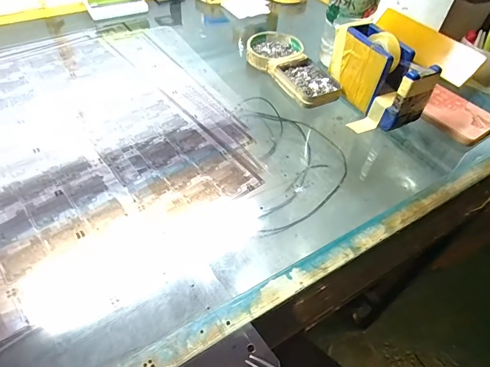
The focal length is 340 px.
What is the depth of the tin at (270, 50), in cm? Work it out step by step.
Endpoints: (246, 51), (303, 51)
Real size ≈ 8.7 cm
Apparent size = 303 - 246 = 57 px
Depth = focal length * real size / apparent size = 340 * 8.7 / 57 = 51.9 cm
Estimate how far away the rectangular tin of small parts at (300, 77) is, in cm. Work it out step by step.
Endpoints: (277, 58), (330, 102)
Real size ≈ 9.5 cm
Apparent size = sqrt((330 - 277)^2 + (102 - 58)^2) = 69 px
Depth = focal length * real size / apparent size = 340 * 9.5 / 69 = 46.8 cm
